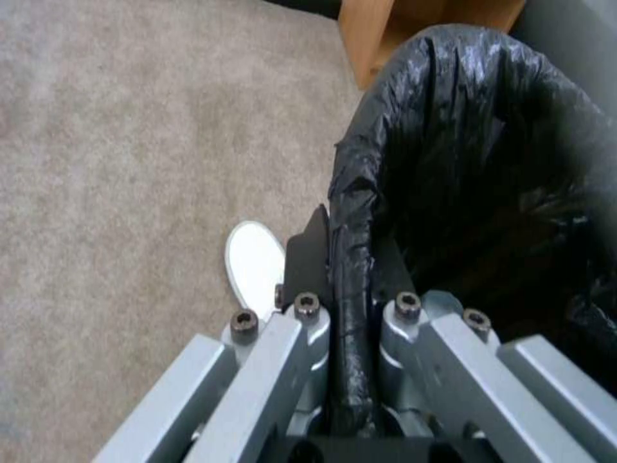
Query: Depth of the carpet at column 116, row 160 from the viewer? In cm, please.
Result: Roughly 59.8 cm from the viewpoint.
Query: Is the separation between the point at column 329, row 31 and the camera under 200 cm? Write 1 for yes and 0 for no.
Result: 1
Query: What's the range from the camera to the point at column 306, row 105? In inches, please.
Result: Roughly 33.1 in.
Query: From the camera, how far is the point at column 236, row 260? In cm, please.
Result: 54.3 cm.
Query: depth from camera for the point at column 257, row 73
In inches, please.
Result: Roughly 33.3 in.
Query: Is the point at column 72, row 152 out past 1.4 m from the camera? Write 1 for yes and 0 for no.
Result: 0
